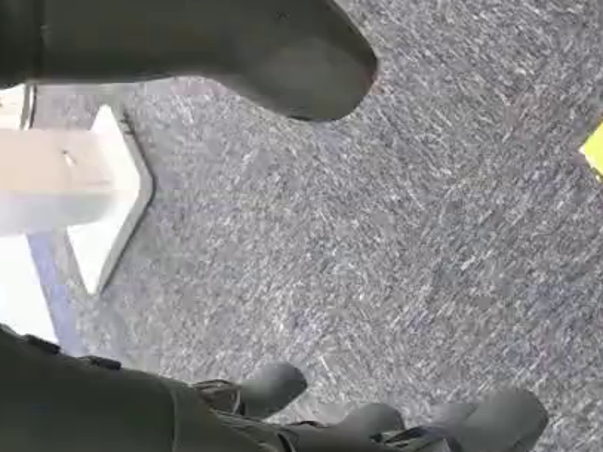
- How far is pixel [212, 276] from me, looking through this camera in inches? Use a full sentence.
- The range from the camera to pixel [212, 276] is 42.3 in.
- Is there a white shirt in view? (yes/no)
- No.
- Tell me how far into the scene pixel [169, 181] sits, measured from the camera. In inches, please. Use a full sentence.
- Along the camera's viewing axis, pixel [169, 181] is 47.0 in out.
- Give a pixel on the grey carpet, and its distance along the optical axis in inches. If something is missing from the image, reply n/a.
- [516, 178], 26.1 in
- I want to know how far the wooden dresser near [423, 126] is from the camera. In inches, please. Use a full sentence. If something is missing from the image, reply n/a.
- n/a
